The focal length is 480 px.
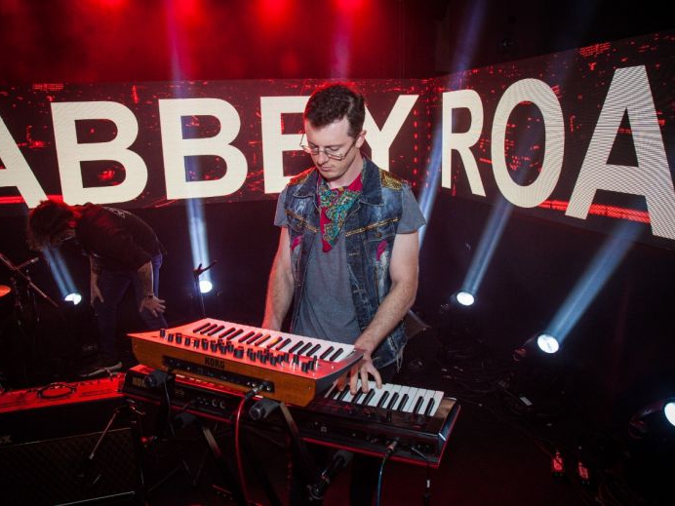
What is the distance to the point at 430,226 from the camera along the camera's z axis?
20.6 feet

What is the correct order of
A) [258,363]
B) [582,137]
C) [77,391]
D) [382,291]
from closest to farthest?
1. [258,363]
2. [382,291]
3. [77,391]
4. [582,137]

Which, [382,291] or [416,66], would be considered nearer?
[382,291]

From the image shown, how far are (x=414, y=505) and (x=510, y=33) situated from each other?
4.29 meters

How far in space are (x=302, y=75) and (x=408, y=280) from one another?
14.3ft

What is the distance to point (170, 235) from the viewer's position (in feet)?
18.7

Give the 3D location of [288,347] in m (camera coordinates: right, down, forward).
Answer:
(-0.18, 0.35, 1.79)

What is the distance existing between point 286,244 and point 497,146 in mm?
3044

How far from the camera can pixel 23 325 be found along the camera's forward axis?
463 centimetres

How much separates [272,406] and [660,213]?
105 inches

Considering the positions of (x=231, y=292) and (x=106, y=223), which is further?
(x=231, y=292)

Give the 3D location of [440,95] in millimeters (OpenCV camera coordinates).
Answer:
(1202, -1851, 5691)

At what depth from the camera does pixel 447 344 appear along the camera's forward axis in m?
5.12

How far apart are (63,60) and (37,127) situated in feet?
2.58

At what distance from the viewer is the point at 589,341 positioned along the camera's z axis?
12.5 feet

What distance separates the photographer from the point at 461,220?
5549mm

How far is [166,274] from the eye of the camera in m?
5.82

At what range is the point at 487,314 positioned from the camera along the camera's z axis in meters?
5.18

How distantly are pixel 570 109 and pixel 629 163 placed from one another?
731mm

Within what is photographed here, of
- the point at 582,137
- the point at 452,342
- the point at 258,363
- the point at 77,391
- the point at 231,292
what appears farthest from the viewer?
the point at 231,292

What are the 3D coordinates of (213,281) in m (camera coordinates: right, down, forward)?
(-1.56, 0.35, 5.99)

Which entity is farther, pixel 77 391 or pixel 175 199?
pixel 175 199

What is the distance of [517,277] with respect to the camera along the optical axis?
464 centimetres
